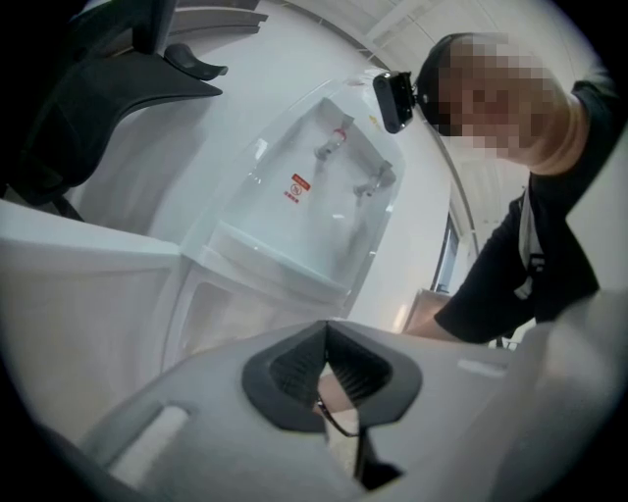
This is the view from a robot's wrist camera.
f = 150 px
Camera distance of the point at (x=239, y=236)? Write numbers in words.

seventeen centimetres

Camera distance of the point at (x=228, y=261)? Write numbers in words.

sixteen centimetres

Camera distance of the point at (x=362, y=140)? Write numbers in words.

twenty-six centimetres

